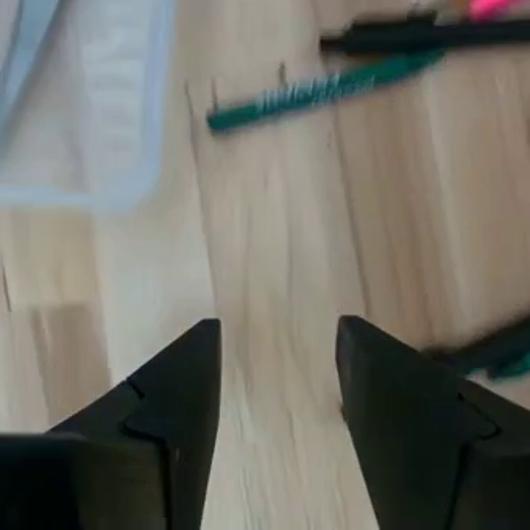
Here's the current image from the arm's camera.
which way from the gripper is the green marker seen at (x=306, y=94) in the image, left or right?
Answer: right
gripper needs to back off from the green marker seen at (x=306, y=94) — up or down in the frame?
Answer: down
